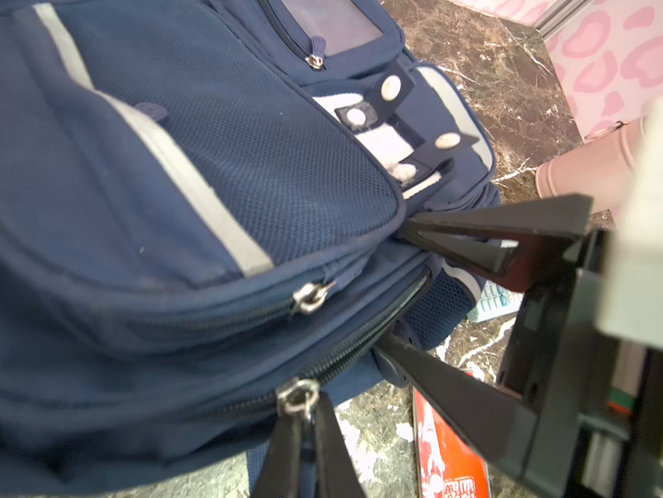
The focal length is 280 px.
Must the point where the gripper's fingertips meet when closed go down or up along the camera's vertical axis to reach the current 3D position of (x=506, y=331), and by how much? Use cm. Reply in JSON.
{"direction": "down", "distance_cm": 4.2}

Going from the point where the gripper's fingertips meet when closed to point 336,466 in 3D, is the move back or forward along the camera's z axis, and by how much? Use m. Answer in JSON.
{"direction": "back", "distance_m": 0.030}

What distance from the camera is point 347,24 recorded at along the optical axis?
260 millimetres

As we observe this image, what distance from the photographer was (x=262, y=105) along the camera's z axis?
0.464ft

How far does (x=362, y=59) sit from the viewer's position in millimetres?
244

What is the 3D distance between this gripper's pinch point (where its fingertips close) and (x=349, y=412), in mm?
178

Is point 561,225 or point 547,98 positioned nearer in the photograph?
point 561,225

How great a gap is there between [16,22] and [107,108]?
0.302 ft

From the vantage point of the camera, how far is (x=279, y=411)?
0.082 meters

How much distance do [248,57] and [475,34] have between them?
50.5cm

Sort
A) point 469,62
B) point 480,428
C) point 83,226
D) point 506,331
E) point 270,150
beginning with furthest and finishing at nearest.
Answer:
point 469,62 > point 506,331 > point 270,150 > point 480,428 > point 83,226

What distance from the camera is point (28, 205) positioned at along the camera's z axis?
6.8cm

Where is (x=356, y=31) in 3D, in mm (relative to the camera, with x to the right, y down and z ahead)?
(22, -188, 260)

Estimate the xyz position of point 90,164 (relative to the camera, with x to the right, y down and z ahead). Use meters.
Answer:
(-0.076, -0.025, 0.081)

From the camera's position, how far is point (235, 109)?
0.130m

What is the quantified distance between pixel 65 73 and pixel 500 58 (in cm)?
62.6

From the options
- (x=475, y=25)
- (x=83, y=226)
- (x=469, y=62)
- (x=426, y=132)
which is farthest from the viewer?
(x=475, y=25)

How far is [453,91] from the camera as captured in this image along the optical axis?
0.810ft

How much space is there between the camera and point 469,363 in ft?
1.052

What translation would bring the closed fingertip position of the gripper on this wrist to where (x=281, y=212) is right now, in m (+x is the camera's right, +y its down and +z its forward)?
(-0.008, -0.063, 0.002)

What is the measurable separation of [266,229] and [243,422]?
0.060 metres

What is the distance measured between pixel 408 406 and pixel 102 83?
31.6 centimetres

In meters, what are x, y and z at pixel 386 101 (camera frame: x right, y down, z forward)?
(0.039, -0.101, 0.209)

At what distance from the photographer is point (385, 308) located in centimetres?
11.6

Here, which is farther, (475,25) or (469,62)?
(475,25)

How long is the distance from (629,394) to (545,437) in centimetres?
2.5

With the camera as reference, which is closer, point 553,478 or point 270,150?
point 553,478
